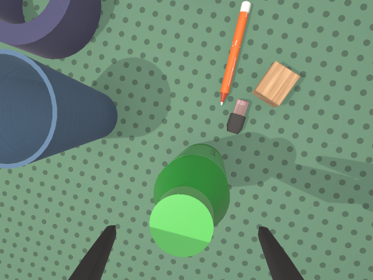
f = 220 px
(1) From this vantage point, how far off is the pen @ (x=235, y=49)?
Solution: ~8.7 inches
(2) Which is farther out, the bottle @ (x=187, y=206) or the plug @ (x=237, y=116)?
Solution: the plug
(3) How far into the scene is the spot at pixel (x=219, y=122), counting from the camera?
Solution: ~9.3 inches
